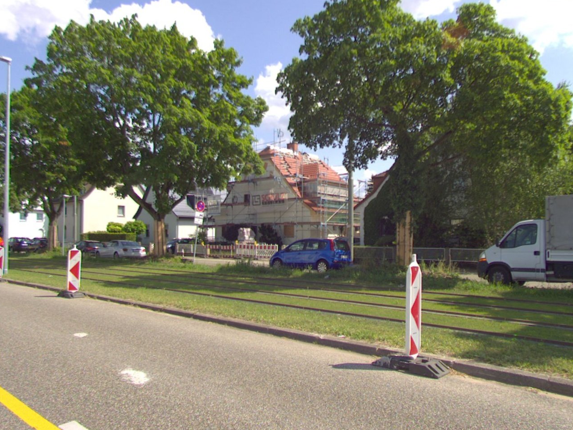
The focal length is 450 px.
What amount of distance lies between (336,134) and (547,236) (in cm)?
952

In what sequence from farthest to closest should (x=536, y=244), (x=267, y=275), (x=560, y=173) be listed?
(x=560, y=173)
(x=267, y=275)
(x=536, y=244)

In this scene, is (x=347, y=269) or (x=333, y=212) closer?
(x=347, y=269)

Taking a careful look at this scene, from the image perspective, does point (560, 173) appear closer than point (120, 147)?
Yes

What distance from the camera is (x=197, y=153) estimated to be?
25.9m

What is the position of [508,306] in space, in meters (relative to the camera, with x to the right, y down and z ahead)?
(4.82, 1.95, 9.57)

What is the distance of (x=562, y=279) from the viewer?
1305 cm

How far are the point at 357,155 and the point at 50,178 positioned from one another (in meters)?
27.6

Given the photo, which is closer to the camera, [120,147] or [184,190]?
[120,147]

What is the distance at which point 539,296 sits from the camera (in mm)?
11342

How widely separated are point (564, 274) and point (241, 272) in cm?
1217

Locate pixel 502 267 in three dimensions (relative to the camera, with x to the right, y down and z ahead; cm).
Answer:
(682, 161, 1389)

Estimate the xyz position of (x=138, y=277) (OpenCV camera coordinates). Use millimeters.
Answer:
(-5979, 2462, 18225)

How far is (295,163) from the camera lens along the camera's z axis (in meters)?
43.4

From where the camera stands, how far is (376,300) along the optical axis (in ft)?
35.8

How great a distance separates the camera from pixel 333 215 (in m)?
38.6

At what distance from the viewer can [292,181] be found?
40.1 m

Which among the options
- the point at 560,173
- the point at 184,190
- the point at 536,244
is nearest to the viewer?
the point at 536,244

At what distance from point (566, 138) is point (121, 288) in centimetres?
1466

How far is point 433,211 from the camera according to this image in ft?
76.8

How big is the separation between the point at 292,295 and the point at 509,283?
692cm

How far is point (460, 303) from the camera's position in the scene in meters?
10.2

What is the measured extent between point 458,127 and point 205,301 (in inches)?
410
